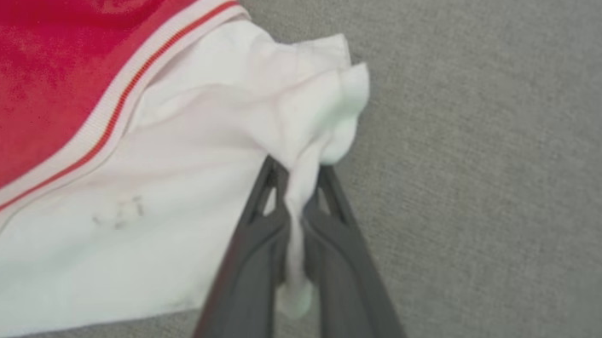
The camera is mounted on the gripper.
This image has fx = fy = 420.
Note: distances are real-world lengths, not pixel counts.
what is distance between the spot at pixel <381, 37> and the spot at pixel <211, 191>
Approx. 119 mm.

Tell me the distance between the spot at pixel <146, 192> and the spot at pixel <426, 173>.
Approx. 117 mm.

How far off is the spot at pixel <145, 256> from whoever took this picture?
Approx. 127 mm.

